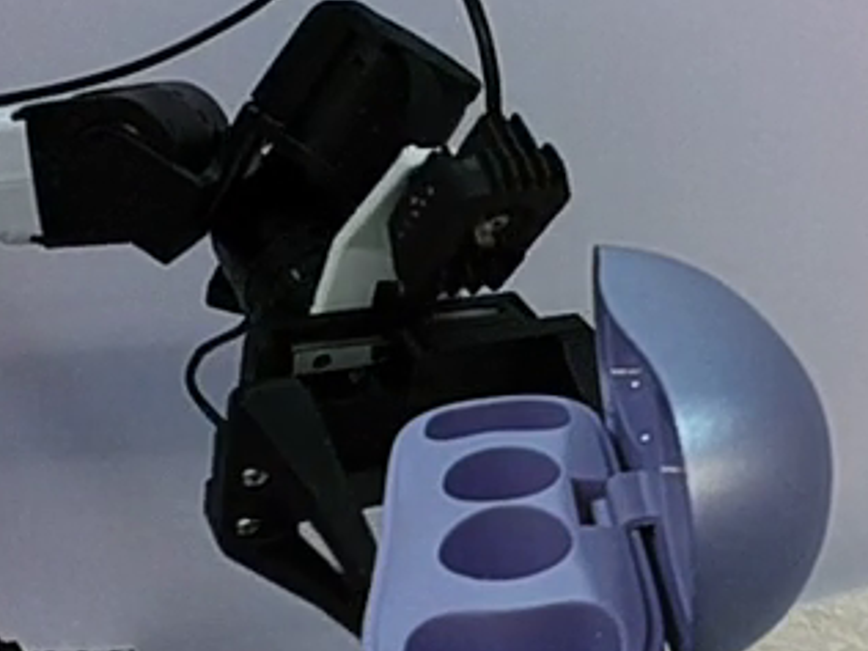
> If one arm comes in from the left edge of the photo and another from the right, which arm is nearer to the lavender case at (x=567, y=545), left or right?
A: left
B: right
B: right
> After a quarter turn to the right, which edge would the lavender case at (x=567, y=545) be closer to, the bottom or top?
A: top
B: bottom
B: bottom
